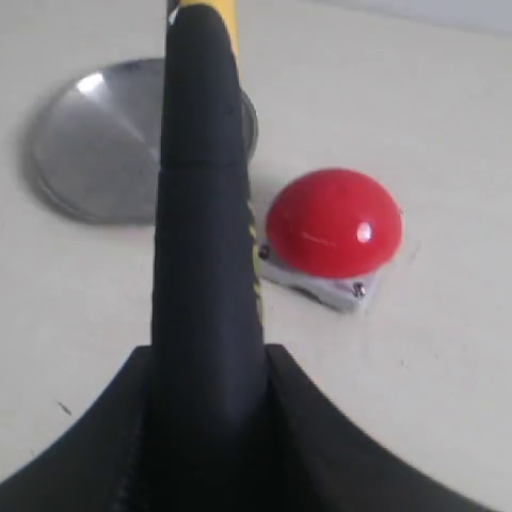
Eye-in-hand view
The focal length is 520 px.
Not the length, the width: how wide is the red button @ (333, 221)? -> The physical width of the red button @ (333, 221) comes out to 0.088 meters.
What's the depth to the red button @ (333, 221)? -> Seen from the camera, the red button @ (333, 221) lies at a depth of 0.342 meters.
